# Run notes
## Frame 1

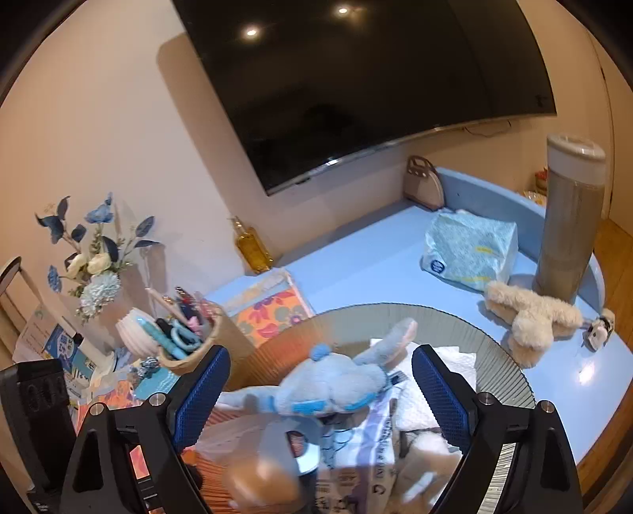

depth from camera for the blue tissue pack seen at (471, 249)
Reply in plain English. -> It's about 26.5 cm away.
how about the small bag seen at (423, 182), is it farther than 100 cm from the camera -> No
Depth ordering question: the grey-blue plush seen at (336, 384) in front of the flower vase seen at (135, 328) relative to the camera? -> Yes
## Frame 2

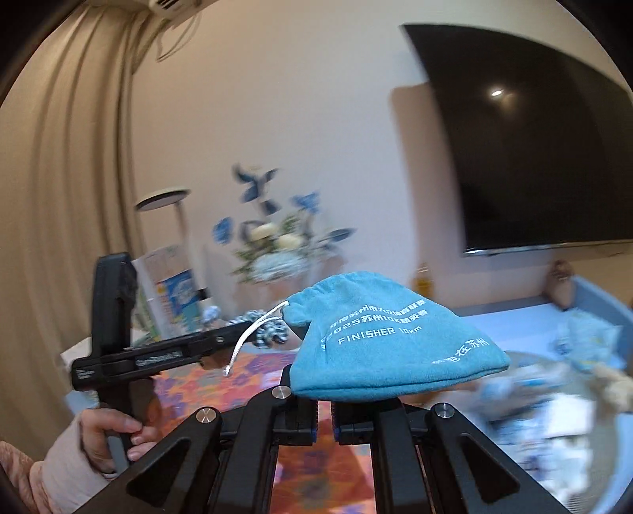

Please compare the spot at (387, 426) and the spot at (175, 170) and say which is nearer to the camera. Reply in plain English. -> The closer one is the spot at (387, 426).
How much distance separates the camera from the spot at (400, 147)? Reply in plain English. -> Close to 46.5 cm.
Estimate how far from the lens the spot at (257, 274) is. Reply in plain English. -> 46.6 cm or so.
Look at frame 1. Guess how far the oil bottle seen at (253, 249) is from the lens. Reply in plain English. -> That's 49.0 cm.
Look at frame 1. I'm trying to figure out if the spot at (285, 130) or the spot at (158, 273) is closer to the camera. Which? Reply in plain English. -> The spot at (285, 130) is in front.
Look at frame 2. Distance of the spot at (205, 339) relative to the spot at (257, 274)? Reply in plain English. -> Around 30.3 cm.
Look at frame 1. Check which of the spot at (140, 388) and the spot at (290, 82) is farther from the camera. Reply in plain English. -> The spot at (140, 388) lies farther out.
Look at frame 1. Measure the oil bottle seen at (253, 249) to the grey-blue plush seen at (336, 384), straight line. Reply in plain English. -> Estimated: 39.7 cm.
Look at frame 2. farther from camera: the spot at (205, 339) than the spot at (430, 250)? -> No
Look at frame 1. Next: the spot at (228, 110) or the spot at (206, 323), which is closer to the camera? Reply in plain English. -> That's the spot at (206, 323).
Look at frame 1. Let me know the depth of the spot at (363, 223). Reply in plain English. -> 52.0 cm or so.
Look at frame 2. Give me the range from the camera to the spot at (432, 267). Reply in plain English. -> 53.0 cm or so.
